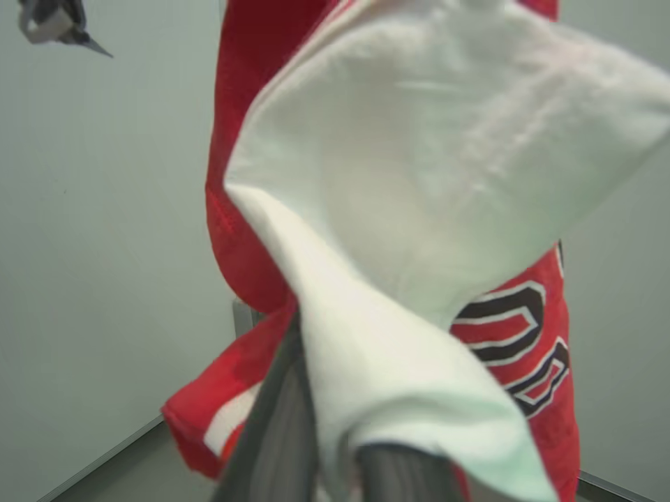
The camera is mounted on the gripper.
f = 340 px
(1) How far does the camera sit from pixel column 46, row 447?
[A] 11.8 inches [B] 7.5 inches [C] 18.8 inches
Solution: C
(2) Camera-to-pixel column 109, row 180 range?
[A] 9.3 inches [B] 4.7 inches [C] 18.5 inches
Solution: C
(3) What is the distance between the camera and pixel column 645, row 357?
[A] 19.1 inches [B] 4.1 inches [C] 8.8 inches [D] 1.9 inches
Solution: A
